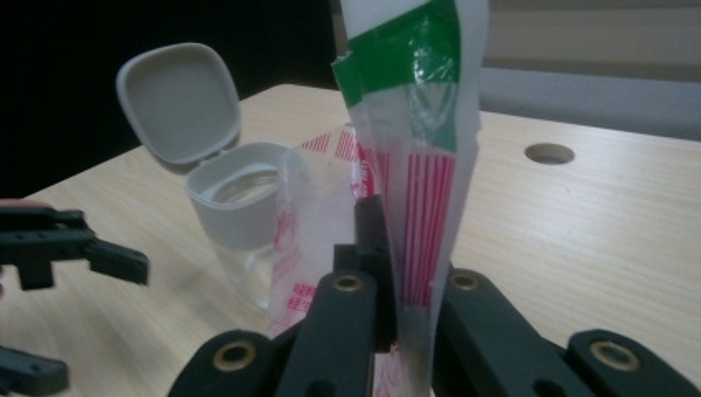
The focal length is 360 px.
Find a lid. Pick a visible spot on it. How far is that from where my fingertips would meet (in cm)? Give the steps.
Where the fingertips would meet: at (378, 219), depth ≈ 11.2 cm
Lid: at (176, 90), depth ≈ 23.7 cm
Forward = object depth − fingertip depth = 23.7 − 11.2 = 12.5 cm
Right of the fingertips ≈ -12.4 cm
Down from the fingertips ≈ -7.8 cm
Total distance = √(forward² + right² + down²) = √(12.5² + (-12.4)² + (-7.8)²) = 19.3 cm
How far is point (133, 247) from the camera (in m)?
0.375
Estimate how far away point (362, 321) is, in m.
0.060
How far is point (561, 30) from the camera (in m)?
1.394
